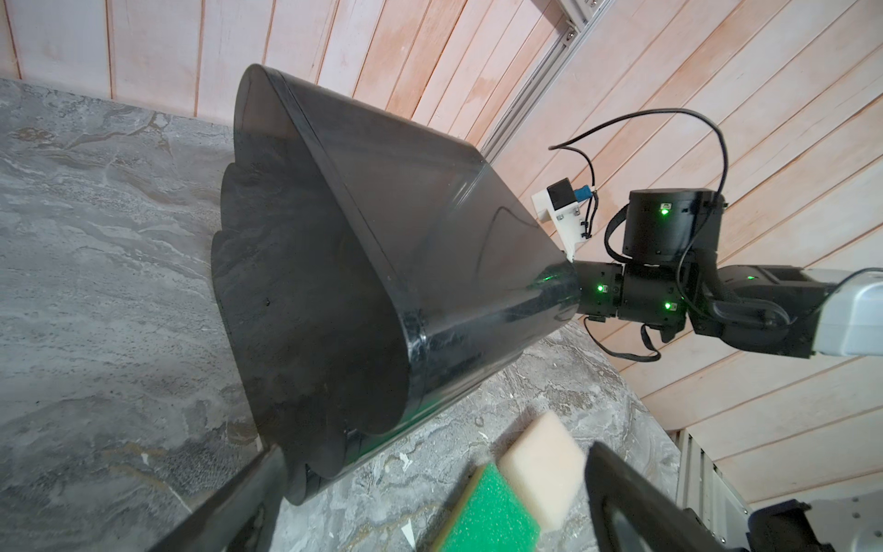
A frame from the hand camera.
**Question:** How far must the arm move sideways so the gripper is aligned with the beige sponge at column 541, row 466? A rough figure will do. Don't use digits.
**Answer:** right eleven centimetres

**Question:** Give the vertical distance between the gripper's pointing direction and the beige sponge at column 541, row 466 in the hand-mounted camera view. A rough figure will do. Don't use digits.
**Answer:** down twenty-one centimetres

**Question:** gap between jaw tips and the green-topped sponge at column 489, row 524? A rough figure will do. Don't use digits.
**Answer:** twenty-two centimetres

**Question:** How far back from the lens is the beige sponge at column 541, row 466? A rough figure will do. Don't use digits.
**Answer:** thirty-two centimetres

